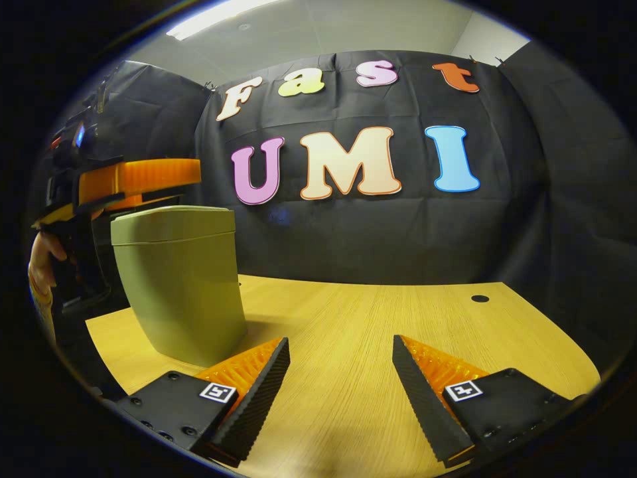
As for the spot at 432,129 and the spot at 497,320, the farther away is the spot at 432,129.
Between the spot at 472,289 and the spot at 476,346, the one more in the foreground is the spot at 476,346.
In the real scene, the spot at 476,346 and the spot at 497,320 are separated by 129 millimetres, point to point.
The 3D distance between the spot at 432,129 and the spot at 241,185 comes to 821 millimetres.
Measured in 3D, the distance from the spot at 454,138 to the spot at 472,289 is 585 millimetres.
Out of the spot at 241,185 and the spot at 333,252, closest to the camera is the spot at 333,252.
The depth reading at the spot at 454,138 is 543 millimetres.
